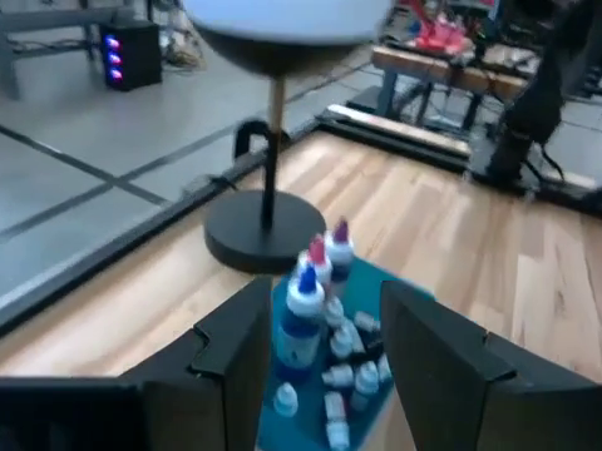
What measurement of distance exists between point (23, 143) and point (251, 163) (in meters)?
2.639

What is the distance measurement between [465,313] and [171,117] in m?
3.250

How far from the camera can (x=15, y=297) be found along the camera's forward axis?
1.203 ft

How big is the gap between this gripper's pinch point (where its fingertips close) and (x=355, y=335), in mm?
291

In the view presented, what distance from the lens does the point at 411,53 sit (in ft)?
6.392

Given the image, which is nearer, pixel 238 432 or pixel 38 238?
pixel 238 432

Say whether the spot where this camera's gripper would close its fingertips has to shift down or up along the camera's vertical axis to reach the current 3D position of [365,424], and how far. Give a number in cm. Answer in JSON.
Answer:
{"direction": "down", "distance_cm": 14.0}

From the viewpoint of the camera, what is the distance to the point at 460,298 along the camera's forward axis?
47.3 cm

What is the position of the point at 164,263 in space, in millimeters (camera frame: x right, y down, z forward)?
(-153, 43, 455)

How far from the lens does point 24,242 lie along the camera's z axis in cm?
181.3

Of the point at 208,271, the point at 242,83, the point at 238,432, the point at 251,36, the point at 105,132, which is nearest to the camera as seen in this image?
the point at 238,432

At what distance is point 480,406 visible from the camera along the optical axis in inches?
2.45

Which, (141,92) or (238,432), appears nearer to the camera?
(238,432)

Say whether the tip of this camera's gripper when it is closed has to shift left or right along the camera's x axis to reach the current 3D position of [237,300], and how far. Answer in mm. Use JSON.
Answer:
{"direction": "left", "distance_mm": 23}

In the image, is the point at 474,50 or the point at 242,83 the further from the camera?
the point at 242,83

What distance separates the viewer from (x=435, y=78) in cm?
184.0

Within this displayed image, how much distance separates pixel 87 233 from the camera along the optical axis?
192.0 centimetres

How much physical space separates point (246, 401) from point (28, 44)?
15.825 feet

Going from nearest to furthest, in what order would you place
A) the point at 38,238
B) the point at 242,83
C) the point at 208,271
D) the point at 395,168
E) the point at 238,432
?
the point at 238,432 < the point at 208,271 < the point at 395,168 < the point at 38,238 < the point at 242,83

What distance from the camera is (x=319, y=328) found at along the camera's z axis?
0.322 meters

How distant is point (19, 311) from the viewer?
0.356 meters

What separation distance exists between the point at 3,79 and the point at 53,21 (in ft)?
2.151

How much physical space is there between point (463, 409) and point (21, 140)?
10.622 feet

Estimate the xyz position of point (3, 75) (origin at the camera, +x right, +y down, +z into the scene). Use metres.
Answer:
(-2.439, -1.227, 3.273)

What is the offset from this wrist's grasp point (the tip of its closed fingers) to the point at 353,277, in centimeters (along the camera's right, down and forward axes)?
(4.3, 3.2, 29.7)

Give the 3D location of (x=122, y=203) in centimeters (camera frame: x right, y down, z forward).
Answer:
(-96.0, -11.7, 216.6)
